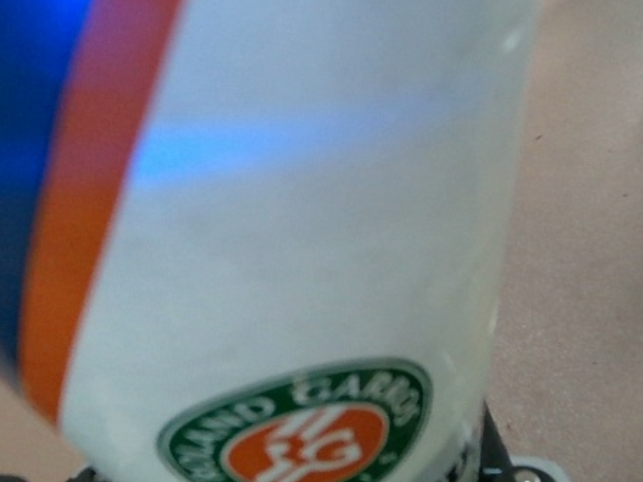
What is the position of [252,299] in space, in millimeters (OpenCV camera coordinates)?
(-7, 6, 60)

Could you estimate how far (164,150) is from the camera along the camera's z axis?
0.05 m

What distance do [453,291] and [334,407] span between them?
2.1cm

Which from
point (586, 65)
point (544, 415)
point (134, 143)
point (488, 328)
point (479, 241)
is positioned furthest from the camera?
point (586, 65)

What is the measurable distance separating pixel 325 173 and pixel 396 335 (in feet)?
0.08

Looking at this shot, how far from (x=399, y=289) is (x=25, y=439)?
180 mm

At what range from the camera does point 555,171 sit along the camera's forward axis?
25.2 cm

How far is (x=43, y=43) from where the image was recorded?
0.05 meters

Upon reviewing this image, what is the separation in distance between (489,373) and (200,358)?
0.15 meters

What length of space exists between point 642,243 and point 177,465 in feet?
0.68

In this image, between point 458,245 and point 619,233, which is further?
point 619,233

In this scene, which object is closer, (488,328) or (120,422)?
(120,422)

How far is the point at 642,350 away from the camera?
0.18 meters

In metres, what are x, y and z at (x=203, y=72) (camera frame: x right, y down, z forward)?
(-0.010, -0.015, 0.050)

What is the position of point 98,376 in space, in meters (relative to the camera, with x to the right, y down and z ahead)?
(-0.025, 0.015, 0.065)

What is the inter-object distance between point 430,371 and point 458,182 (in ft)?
0.09

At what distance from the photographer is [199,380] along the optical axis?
0.06m

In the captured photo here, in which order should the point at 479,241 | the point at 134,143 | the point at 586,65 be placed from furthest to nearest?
1. the point at 586,65
2. the point at 479,241
3. the point at 134,143

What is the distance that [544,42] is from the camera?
333 millimetres

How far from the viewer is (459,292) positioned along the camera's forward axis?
0.07 m

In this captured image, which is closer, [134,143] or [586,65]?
[134,143]

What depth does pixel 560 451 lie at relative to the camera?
16.5cm

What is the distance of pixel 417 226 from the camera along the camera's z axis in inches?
2.43
